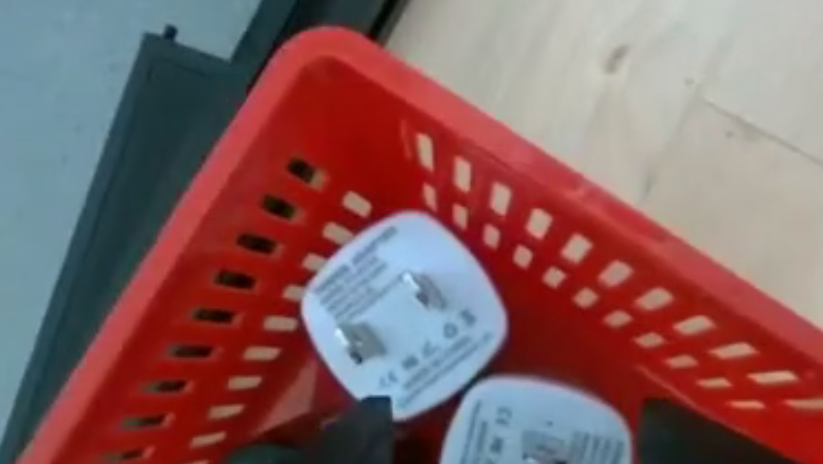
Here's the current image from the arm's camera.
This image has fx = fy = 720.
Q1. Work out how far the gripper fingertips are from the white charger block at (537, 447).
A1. 0.005 metres

